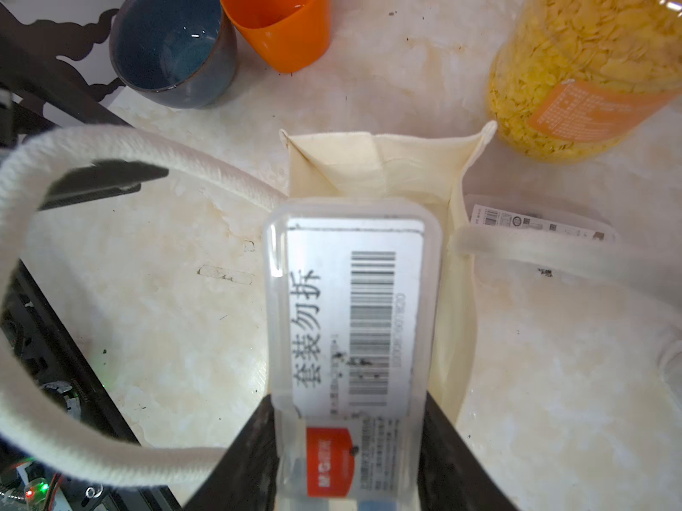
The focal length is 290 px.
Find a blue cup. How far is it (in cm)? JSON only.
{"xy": [170, 53], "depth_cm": 36.9}
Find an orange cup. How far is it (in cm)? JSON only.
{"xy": [284, 30], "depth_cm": 28.6}
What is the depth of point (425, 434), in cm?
8.2
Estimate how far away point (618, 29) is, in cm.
16.6
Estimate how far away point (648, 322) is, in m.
0.254
